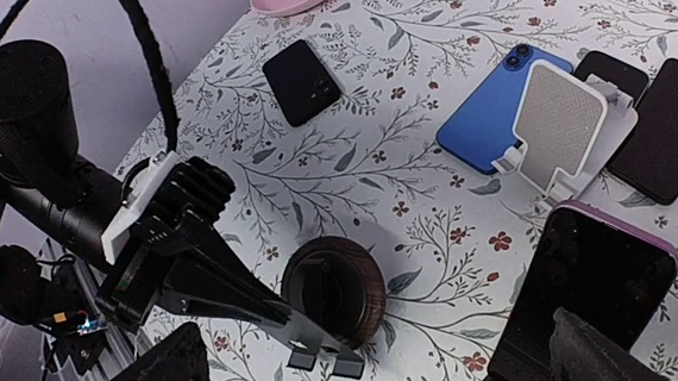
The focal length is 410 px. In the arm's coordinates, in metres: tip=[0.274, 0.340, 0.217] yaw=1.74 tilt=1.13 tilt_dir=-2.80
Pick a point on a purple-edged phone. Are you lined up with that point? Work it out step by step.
Purple-edged phone: at (598, 267)
Going straight down, the gripper lands at: (482, 379)
Error right in the picture ≈ 0.076 m
Error up in the picture ≈ 0.037 m
Picture right, in the arm's axes = (cos(yaw), sin(yaw)) = (cos(1.74), sin(1.74)) = (-0.168, 0.986)
Picture up, in the arm's axes = (-sin(yaw), cos(yaw)) = (-0.986, -0.168)
Move = error right × picture right + error up × picture up = 0.076 × (-0.168, 0.986) + 0.037 × (-0.986, -0.168) = (-0.049, 0.069) m
Target = tip + move = (0.274, 0.340) + (-0.049, 0.069) = (0.225, 0.409) m
Length of the move = √((-0.049)² + 0.069²) = 0.085 m
Lined up (within 0.02 m)? 0.085 ≥ 0.02, so no
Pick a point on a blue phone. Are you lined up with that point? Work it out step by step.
Blue phone: at (476, 135)
Going straight down, the gripper lands at: (482, 379)
Error right in the picture ≈ 0.024 m
Error up in the picture ≈ 0.206 m
Picture right, in the arm's axes = (cos(yaw), sin(yaw)) = (cos(1.74), sin(1.74)) = (-0.168, 0.986)
Picture up, in the arm's axes = (-sin(yaw), cos(yaw)) = (-0.986, -0.168)
Move = error right × picture right + error up × picture up = 0.024 × (-0.168, 0.986) + 0.206 × (-0.986, -0.168) = (-0.207, -0.011) m
Target = tip + move = (0.274, 0.340) + (-0.207, -0.011) = (0.067, 0.329) m
Length of the move = √((-0.207)² + (-0.011)²) = 0.207 m
Lined up (within 0.02 m)? 0.207 ≥ 0.02, so no
